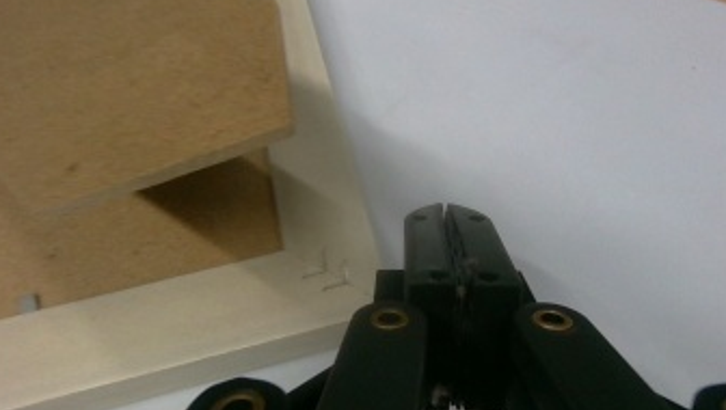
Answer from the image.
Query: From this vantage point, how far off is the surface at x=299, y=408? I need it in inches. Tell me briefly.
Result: The estimated depth of the surface at x=299, y=408 from the camera is 2.5in.
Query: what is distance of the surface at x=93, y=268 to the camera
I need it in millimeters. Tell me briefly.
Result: The distance from the camera to the surface at x=93, y=268 is 140mm.
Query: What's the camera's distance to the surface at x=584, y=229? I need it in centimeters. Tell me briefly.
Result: The depth of the surface at x=584, y=229 is 13.9cm.
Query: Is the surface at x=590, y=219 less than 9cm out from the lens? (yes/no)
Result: no
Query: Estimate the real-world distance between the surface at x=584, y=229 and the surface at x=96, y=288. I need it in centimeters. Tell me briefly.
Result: Measured point to point, the surface at x=584, y=229 and the surface at x=96, y=288 are 13.8cm apart.
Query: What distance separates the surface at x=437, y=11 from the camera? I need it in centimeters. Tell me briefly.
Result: The surface at x=437, y=11 lies at roughly 19.8cm from the camera.
